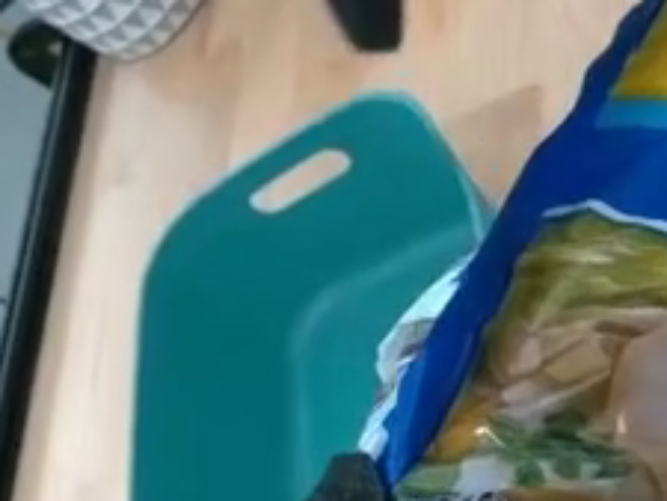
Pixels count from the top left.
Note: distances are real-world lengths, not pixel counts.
**Let me check the distance from the spot at pixel (327, 336) to the spot at pixel (389, 28).**
287 mm

**Measure how far the spot at pixel (561, 274) and the spot at pixel (286, 481) are from each other.**
310 mm

**Along the viewing direction, how far away is the spot at pixel (286, 481)?**
396 mm

**Range to the spot at pixel (327, 336)?**
421 mm

**In this image, is the spot at pixel (389, 28) over 88 mm away from the camera?**
yes

